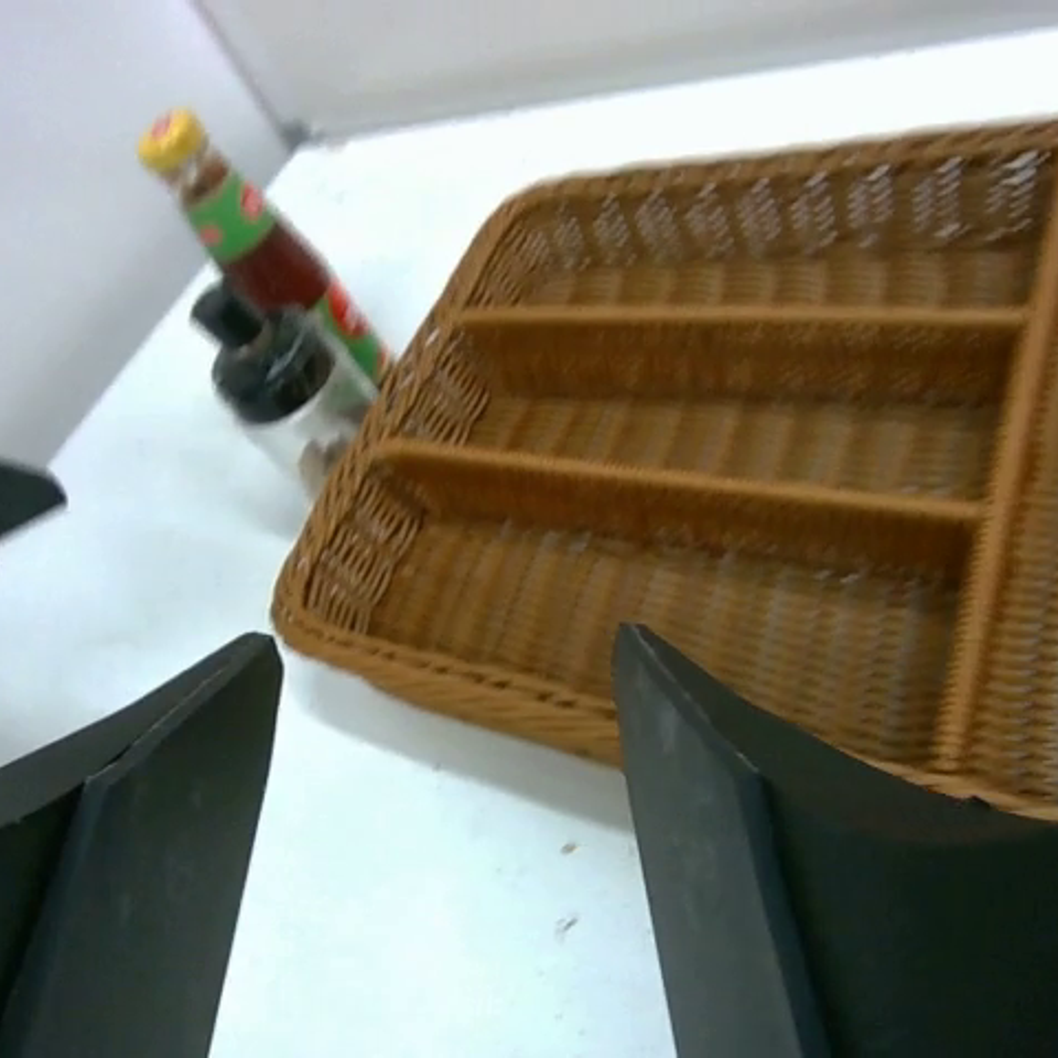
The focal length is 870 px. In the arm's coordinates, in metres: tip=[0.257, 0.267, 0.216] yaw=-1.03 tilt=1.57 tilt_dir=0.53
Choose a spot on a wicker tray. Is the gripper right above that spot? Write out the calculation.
Wicker tray: pixel (810, 413)
Spot straight below the gripper: (716, 937)
Error right in the picture ≈ 0.084 m
Error up in the picture ≈ 0.202 m
Picture right, in the arm's axes = (cos(yaw), sin(yaw)) = (cos(-1.03), sin(-1.03)) = (0.515, -0.857)
Picture up, in the arm's axes = (-sin(yaw), cos(yaw)) = (0.857, 0.515)
Move = error right × picture right + error up × picture up = 0.084 × (0.515, -0.857) + 0.202 × (0.857, 0.515) = (0.216, 0.032) m
New position = tip + move = (0.257, 0.267) + (0.216, 0.032) = (0.473, 0.299) m
Length of the move = √(0.216² + 0.032²) = 0.218 m
Lined up (within 0.02 m)? 0.218 ≥ 0.02, so no
